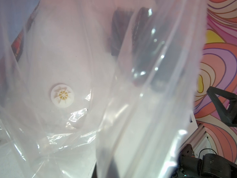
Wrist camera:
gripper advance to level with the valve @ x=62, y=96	0.176 metres
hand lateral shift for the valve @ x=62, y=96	0.103 metres left
